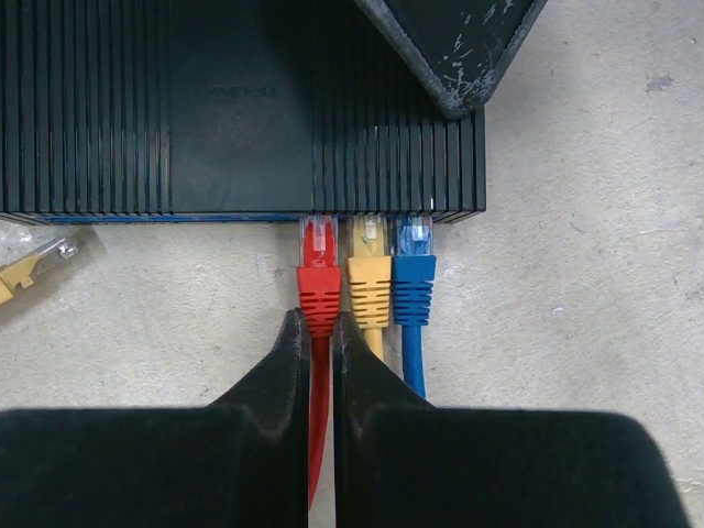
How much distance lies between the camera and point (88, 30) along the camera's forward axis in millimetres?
124

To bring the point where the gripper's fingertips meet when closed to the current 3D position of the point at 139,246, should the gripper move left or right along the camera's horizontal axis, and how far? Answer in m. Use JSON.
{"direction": "left", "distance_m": 0.059}

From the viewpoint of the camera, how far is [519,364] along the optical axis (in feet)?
0.557

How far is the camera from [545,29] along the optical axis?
17.4cm

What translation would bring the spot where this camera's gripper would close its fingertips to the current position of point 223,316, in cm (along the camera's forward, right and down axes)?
(0.7, -3.3, -1.1)

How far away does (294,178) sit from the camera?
0.432ft

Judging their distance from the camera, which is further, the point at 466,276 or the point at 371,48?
the point at 466,276

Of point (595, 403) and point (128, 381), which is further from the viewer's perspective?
point (595, 403)

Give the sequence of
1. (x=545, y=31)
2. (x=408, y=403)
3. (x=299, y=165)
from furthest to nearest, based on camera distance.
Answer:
(x=545, y=31), (x=299, y=165), (x=408, y=403)

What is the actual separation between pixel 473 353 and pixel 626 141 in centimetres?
9.5

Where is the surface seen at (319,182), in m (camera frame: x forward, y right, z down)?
(0.133, -0.009, -0.023)

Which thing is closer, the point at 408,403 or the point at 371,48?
the point at 408,403

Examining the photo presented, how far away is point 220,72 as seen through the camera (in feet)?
0.420

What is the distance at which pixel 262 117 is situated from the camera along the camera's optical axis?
13.0cm

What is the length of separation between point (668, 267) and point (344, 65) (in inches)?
5.46

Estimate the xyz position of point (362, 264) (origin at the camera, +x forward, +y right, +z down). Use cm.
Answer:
(14.4, 0.3, 0.0)

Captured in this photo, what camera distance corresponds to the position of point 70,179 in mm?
124

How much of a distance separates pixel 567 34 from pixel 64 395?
21.1 centimetres

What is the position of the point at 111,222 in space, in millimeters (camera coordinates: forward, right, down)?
(149, -77, -13)

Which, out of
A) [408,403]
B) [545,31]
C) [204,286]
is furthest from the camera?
[545,31]

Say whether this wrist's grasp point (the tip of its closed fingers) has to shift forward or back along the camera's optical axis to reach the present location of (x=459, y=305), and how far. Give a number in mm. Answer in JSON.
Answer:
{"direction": "forward", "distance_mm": 19}

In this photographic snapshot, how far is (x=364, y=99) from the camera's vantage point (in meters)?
0.134

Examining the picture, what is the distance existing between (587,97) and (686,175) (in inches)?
1.88

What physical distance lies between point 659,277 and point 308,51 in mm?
147

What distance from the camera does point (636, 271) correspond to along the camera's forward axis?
0.582 ft

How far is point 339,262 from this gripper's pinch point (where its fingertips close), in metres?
0.030

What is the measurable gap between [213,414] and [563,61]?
18.4 centimetres
